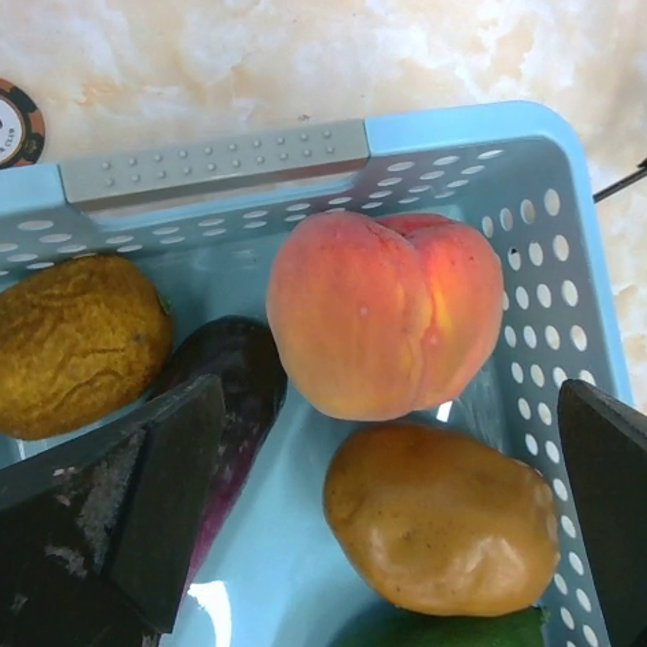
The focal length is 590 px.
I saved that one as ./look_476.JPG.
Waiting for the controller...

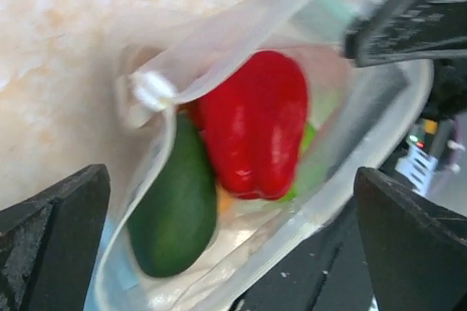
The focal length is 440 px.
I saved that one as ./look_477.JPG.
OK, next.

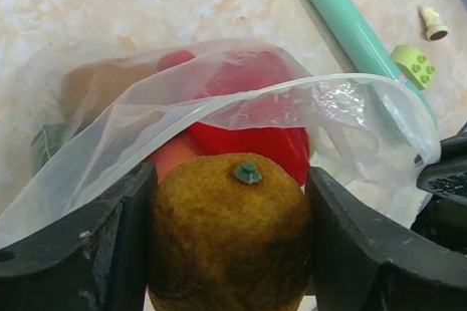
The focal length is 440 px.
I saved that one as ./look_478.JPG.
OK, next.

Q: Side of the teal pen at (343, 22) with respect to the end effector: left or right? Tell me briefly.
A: Measured against the claw, the teal pen at (343, 22) lies right.
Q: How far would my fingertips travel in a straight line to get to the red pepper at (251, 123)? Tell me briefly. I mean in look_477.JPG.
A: Distance from the claw tips to the red pepper at (251, 123) is estimated at 11.1cm.
